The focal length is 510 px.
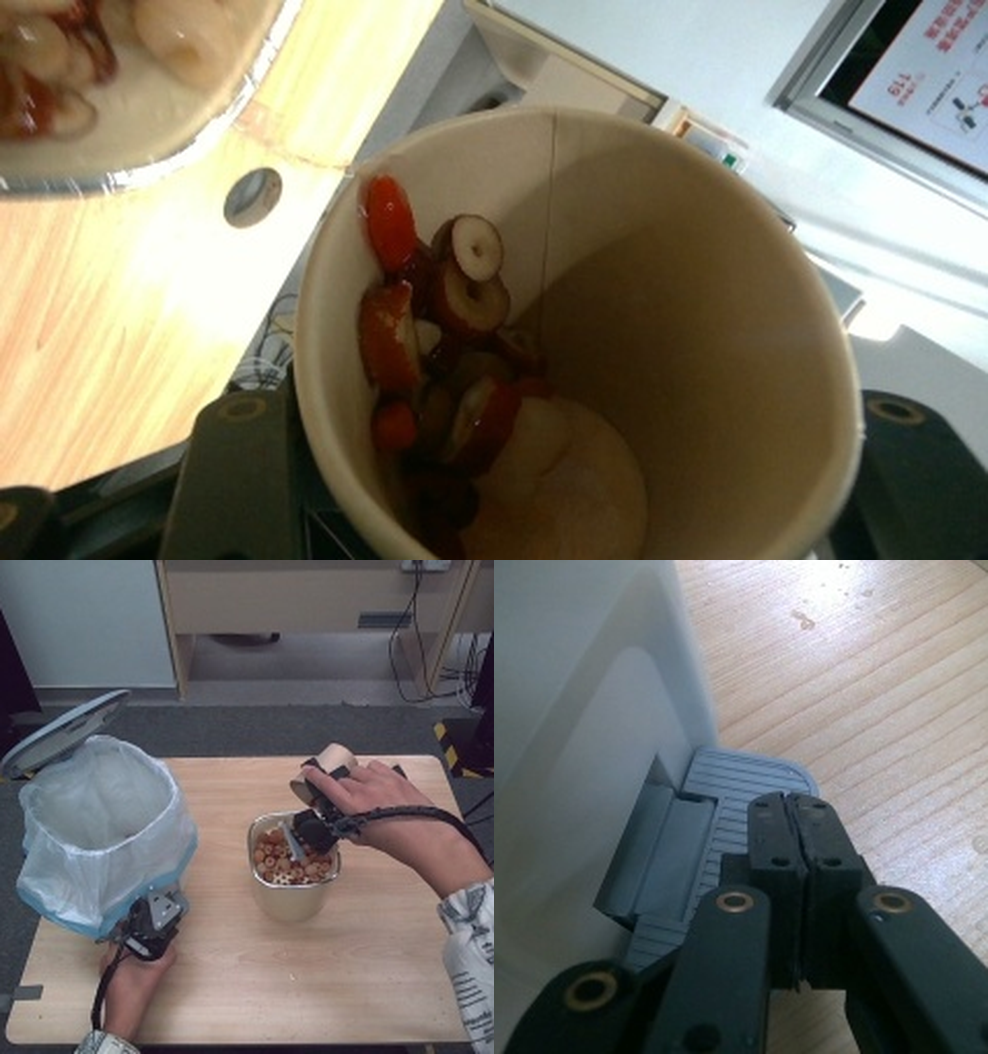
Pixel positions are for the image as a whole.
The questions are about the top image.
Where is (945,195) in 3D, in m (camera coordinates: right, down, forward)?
(1.041, -0.195, 1.157)

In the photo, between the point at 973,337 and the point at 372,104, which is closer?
the point at 372,104

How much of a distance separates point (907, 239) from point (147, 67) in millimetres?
1599

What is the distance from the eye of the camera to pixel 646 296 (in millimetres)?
115

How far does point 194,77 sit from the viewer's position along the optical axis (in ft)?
0.418

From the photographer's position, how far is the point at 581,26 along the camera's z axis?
137.0 cm

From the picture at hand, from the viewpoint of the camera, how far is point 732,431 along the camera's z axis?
87 millimetres

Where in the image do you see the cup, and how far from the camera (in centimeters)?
[654,290], 11.1 centimeters

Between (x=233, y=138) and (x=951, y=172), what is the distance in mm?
1491

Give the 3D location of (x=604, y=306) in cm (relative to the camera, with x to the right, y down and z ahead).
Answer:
(2.8, 0.7, 12.9)

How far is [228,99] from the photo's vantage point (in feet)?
0.446

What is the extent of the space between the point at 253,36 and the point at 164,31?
22 mm

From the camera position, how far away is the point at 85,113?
0.119m

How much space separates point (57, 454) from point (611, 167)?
0.419 metres

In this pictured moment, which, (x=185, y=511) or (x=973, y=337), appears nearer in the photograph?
(x=185, y=511)

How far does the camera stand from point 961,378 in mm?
1868

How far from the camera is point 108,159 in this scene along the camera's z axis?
0.394 feet

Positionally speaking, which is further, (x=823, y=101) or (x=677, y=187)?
(x=823, y=101)
